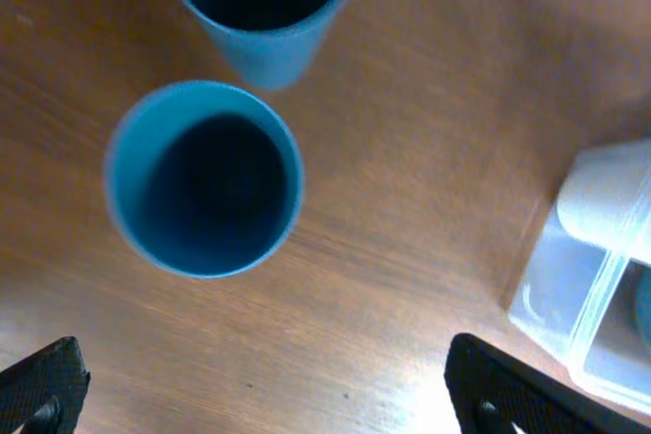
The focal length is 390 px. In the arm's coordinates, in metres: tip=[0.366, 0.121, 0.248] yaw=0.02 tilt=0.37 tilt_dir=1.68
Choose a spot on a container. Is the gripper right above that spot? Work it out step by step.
Container: pixel (594, 248)
Going straight down, the gripper lands at: (277, 230)
Offset right in the image ≈ 0.226 m
Offset up in the image ≈ 0.000 m
Image right, in the arm's axes = (cos(yaw), sin(yaw)) = (cos(0.02), sin(0.02)) = (1.000, 0.020)
Image up, in the arm's axes = (-sin(yaw), cos(yaw)) = (-0.020, 1.000)
Move = offset right · image right + offset up · image up = 0.226 · (1.000, 0.020) + 0.000 · (-0.020, 1.000) = (0.226, 0.005) m
New position = tip + move = (0.366, 0.121) + (0.226, 0.005) = (0.592, 0.126) m
Distance to move = √(0.226² + 0.005²) = 0.226 m
Lined up (within 0.02 m)? 0.226 ≥ 0.02, so no
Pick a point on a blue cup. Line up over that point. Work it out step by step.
Blue cup: pixel (205, 166)
Going straight down, the gripper lands at: (277, 230)
Offset right in the image ≈ -0.064 m
Offset up in the image ≈ 0.056 m
Image right, in the arm's axes = (cos(yaw), sin(yaw)) = (cos(0.02), sin(0.02)) = (1.000, 0.020)
Image up, in the arm's axes = (-sin(yaw), cos(yaw)) = (-0.020, 1.000)
Move = offset right · image right + offset up · image up = -0.064 · (1.000, 0.020) + 0.056 · (-0.020, 1.000) = (-0.065, 0.055) m
New position = tip + move = (0.366, 0.121) + (-0.065, 0.055) = (0.301, 0.176) m
Distance to move = √((-0.065)² + 0.055²) = 0.085 m
Lined up already (within 0.02 m)? 0.085 ≥ 0.02, so no
